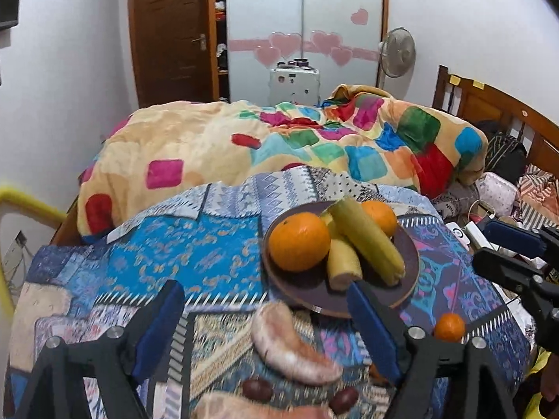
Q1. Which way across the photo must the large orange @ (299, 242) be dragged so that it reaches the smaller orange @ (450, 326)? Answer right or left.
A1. Right.

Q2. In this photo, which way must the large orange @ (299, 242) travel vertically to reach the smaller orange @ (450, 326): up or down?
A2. Down.

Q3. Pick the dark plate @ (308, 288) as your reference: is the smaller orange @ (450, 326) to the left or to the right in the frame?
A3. Right.

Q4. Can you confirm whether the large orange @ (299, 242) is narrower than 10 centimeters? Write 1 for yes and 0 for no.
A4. 1

